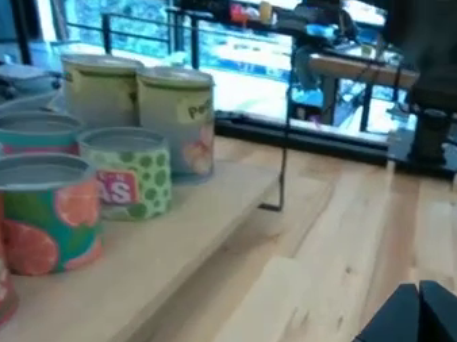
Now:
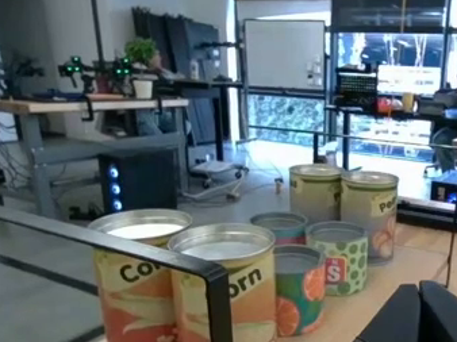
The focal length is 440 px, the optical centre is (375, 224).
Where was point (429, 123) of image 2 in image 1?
[290, 39]
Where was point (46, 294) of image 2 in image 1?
out of view
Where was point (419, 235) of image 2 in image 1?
[257, 153]
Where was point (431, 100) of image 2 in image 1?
[292, 13]
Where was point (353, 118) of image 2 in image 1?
[204, 26]
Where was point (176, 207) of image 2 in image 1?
out of view
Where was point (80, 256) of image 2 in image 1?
out of view
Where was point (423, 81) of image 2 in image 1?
out of view
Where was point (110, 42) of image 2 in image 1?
out of view
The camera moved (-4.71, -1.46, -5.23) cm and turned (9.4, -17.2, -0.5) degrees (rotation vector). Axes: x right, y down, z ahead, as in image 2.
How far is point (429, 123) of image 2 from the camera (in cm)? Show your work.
Same point in image 1: (290, 39)
Lens distortion: small
Without the rotation = (290, 39) rotated by (-9.4, 17.2, 0.5) degrees = (426, 121)
Parallax in x = 426 - 429 = -3 px, too small to triangulate
Depth ≈ 383.6 cm
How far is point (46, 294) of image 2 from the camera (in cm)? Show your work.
Same point in image 1: out of view, so can't triangulate
Depth ≈ 210.6 cm
